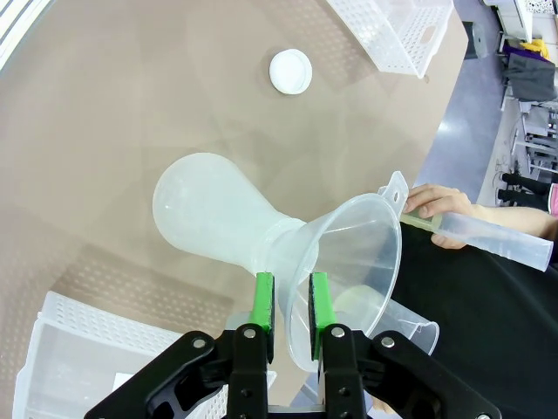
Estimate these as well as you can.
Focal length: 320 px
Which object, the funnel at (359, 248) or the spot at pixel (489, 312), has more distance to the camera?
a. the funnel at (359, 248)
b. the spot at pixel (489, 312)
b.
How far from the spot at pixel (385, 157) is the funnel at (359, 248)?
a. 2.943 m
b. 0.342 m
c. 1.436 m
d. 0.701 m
b.
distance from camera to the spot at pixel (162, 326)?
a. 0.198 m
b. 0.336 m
b.
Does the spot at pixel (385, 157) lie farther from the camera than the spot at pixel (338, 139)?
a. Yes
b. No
a.
